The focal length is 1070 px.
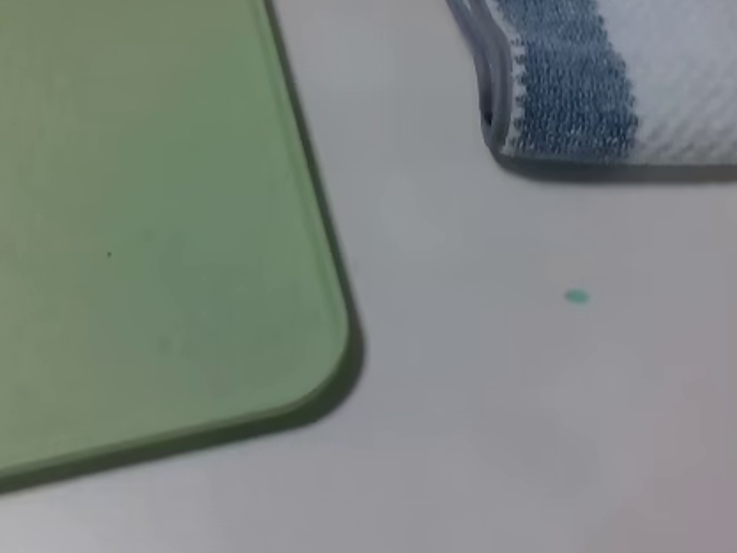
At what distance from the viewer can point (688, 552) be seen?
369 millimetres

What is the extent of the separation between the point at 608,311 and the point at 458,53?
143mm

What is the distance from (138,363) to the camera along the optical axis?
0.405 meters

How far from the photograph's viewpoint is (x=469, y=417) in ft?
1.298

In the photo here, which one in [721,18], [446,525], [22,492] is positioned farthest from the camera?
[721,18]

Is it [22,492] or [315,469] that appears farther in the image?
[315,469]

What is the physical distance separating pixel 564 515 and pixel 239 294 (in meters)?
0.146

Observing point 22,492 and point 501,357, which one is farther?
point 501,357

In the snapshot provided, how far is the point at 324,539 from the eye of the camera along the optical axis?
0.373 meters

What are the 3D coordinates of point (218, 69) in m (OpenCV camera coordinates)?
(-0.068, -0.094, 0.479)

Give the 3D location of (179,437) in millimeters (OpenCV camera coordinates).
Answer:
(-69, 58, 390)

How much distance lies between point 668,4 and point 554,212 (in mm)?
104

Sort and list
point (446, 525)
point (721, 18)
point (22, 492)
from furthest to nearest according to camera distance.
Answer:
point (721, 18), point (446, 525), point (22, 492)

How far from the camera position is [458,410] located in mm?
397

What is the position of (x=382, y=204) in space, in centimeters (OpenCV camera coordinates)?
(0.6, -3.0, 44.3)

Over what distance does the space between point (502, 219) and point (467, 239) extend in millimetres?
18

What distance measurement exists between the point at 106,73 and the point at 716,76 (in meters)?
0.261

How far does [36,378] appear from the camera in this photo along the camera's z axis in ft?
1.317

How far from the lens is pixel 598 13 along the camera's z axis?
45.4 cm

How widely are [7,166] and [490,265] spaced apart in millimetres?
208

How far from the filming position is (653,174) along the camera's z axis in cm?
45.1

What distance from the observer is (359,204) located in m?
0.443

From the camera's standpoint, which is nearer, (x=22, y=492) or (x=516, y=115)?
(x=22, y=492)
